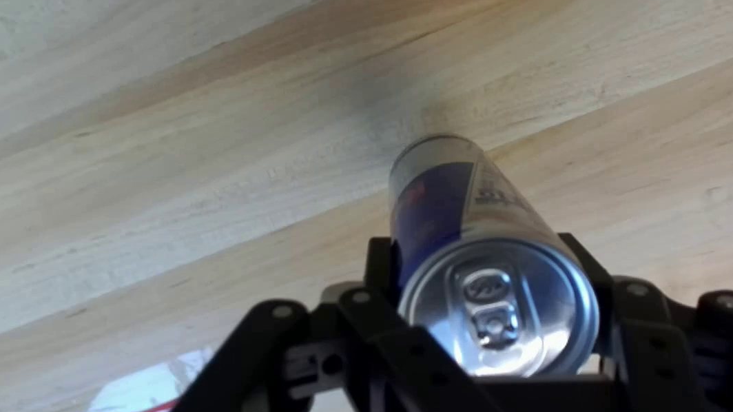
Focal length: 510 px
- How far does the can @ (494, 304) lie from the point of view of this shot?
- 13.0cm
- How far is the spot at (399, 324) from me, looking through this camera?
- 11.3cm
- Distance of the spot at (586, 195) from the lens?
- 27.6cm
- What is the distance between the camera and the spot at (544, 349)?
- 13.2cm
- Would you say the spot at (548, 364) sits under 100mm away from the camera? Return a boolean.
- false
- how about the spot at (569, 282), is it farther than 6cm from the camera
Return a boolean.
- true
